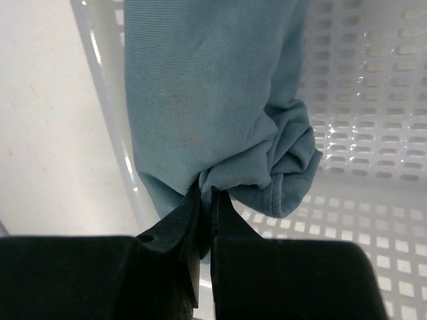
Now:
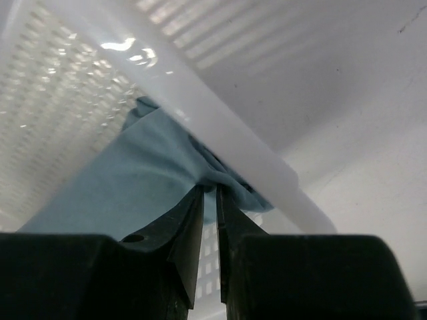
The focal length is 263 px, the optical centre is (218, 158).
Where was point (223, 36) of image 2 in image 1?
out of view
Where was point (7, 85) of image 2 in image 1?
out of view
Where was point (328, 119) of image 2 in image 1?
out of view
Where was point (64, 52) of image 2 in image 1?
out of view
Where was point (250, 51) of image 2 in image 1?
out of view
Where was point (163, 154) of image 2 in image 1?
moved
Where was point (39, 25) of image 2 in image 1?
out of view
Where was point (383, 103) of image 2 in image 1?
out of view
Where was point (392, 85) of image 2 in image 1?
out of view
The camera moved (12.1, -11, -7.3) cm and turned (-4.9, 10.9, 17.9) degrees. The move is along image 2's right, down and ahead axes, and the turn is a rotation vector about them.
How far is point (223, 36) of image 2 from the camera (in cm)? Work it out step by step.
Same point in image 1: out of view, so can't triangulate
Depth ≈ 17.3 cm
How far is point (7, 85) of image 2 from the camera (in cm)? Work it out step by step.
Same point in image 1: out of view, so can't triangulate
Depth ≈ 21.0 cm
